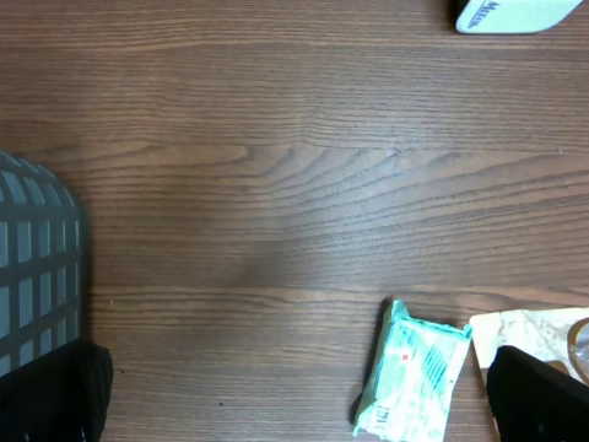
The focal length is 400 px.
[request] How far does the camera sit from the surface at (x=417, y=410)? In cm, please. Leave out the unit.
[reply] 33.4
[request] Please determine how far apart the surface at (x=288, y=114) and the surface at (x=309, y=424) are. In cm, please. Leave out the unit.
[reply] 27.4
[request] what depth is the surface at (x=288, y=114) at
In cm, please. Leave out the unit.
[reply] 34.5
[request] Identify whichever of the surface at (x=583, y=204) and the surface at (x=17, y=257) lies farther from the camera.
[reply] surface at (x=583, y=204)
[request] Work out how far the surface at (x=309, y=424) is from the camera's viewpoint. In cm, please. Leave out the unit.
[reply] 35.3
